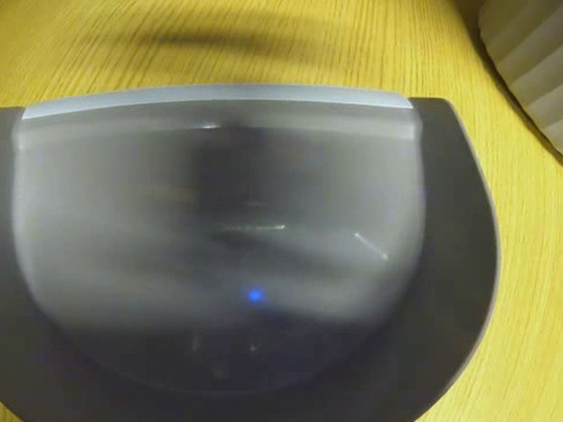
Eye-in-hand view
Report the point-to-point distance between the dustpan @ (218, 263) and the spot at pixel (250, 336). 1.4 inches
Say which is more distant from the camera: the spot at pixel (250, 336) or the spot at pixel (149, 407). the spot at pixel (250, 336)
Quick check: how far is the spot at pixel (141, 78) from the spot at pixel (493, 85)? 8.2 inches
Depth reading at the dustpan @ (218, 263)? 5.6 inches
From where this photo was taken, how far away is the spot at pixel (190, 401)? 4.7 inches
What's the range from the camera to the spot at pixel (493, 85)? 7.8 inches
